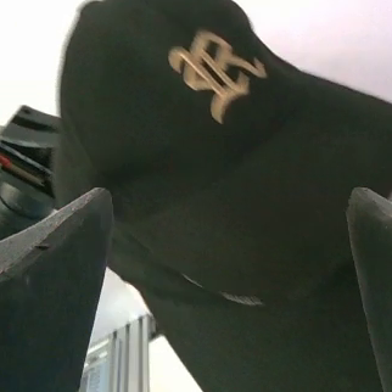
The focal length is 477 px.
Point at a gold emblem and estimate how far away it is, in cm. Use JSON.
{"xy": [217, 71], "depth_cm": 27.3}
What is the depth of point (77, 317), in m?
0.114
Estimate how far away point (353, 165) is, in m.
0.263
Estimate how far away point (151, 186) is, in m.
0.266
